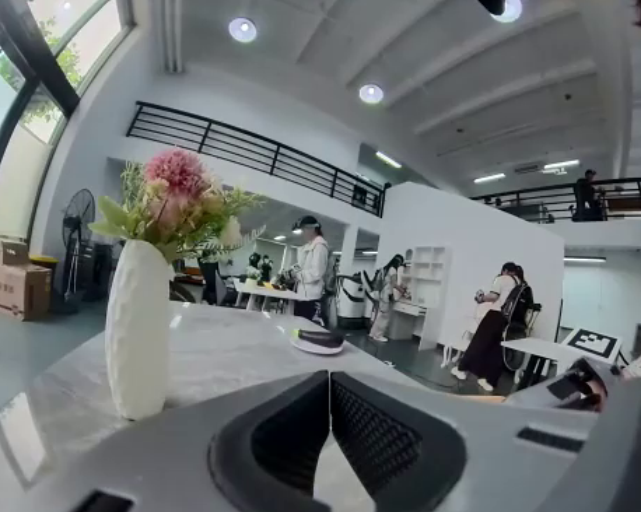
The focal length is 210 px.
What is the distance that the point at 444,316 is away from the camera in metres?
3.256

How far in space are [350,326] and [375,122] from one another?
521.1cm

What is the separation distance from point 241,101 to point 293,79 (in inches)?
54.97

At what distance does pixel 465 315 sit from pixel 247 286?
10.975 ft

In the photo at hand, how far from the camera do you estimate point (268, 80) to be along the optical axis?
12.670ft

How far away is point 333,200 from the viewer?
14.870 ft

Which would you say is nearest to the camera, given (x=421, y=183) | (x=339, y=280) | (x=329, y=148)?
(x=339, y=280)

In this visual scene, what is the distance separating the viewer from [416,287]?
368.6 cm

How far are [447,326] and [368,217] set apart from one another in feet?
9.757

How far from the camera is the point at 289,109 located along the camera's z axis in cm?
414.3

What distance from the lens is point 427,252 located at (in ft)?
11.801

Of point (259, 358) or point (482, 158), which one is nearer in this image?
point (259, 358)

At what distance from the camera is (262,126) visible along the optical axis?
3.901 m

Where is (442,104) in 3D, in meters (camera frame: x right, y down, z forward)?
(3.175, -4.049, 4.449)

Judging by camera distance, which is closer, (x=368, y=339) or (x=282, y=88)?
(x=368, y=339)

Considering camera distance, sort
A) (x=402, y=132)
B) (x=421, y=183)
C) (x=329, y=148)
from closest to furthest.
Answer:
(x=329, y=148) → (x=402, y=132) → (x=421, y=183)

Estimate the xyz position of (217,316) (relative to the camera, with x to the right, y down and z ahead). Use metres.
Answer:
(-0.360, 0.209, 0.677)

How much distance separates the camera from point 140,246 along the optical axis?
0.177 metres

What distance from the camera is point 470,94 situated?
12.659 ft

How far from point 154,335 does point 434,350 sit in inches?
151.25

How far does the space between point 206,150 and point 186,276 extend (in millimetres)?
3605

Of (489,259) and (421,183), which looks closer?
(489,259)

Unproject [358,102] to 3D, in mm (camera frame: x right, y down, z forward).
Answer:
(989, -4053, 4882)
